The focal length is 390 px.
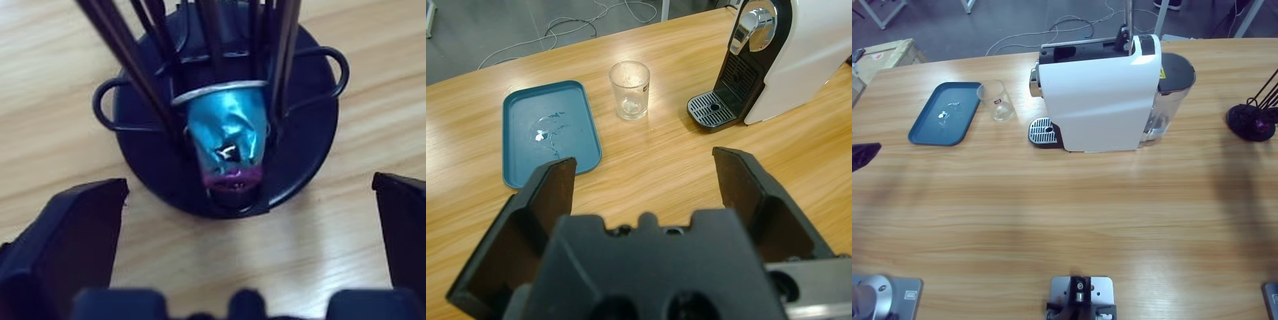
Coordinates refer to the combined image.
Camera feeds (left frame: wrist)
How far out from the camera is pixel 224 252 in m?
0.187

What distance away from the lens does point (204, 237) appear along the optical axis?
189 mm

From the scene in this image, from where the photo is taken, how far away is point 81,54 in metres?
0.217

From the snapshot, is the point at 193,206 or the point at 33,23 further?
the point at 33,23

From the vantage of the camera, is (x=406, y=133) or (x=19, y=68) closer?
(x=406, y=133)

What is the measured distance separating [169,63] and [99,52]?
4.8 cm

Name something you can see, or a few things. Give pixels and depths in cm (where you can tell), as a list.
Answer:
- black wire capsule stand [301,130]
- blue capsule [230,138]: 14.2 cm

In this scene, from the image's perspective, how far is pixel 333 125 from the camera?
0.187 metres

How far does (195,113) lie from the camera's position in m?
0.146

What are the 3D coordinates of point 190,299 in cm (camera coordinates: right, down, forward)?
(-1.1, 6.7, 18.3)

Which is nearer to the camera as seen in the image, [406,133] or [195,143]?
[195,143]

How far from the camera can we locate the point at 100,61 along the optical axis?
0.707 feet

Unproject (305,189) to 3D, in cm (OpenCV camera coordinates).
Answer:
(4.5, 1.5, 19.0)

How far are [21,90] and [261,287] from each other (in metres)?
0.159

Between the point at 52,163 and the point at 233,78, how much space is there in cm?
10.1

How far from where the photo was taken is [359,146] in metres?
0.192

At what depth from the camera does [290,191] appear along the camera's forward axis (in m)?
0.183

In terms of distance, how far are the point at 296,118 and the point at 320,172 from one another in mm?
29
